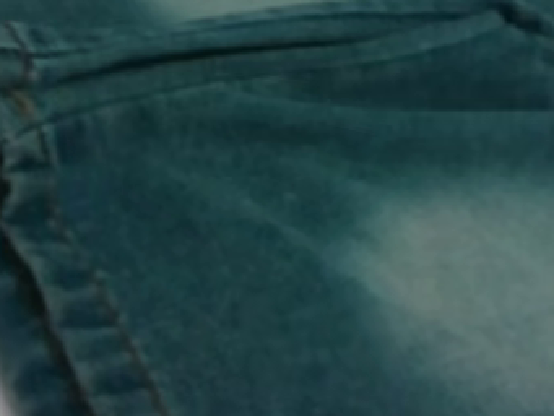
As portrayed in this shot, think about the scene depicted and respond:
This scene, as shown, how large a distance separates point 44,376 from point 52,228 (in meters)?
0.04

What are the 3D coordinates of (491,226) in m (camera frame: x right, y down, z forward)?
(0.070, 0.006, 0.328)

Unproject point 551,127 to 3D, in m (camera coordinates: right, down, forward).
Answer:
(0.102, -0.030, 0.375)

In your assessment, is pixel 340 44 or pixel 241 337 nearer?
pixel 241 337

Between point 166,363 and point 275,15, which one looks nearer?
point 166,363

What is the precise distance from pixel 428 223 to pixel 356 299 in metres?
0.05

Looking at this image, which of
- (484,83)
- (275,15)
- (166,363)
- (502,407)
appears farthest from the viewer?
(484,83)

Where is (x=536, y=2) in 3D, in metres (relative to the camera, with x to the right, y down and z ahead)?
(0.120, -0.095, 0.463)

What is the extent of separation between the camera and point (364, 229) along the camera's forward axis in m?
0.30

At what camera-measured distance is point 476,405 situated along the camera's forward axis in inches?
10.66

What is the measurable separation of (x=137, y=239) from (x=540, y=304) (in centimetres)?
13.5

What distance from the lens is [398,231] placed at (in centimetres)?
30.3

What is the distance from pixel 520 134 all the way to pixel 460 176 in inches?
1.64

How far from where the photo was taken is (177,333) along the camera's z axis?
0.24 meters

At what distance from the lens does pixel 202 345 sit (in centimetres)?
23.9

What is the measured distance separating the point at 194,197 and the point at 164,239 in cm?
1.9

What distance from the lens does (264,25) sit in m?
0.31

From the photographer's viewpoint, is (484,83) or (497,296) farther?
(484,83)

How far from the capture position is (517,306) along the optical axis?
1.011ft

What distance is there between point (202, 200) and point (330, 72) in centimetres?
7.9

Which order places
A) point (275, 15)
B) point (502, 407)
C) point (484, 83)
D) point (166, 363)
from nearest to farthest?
point (166, 363) → point (502, 407) → point (275, 15) → point (484, 83)

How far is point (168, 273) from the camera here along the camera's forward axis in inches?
9.79

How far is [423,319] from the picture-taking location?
0.28 meters
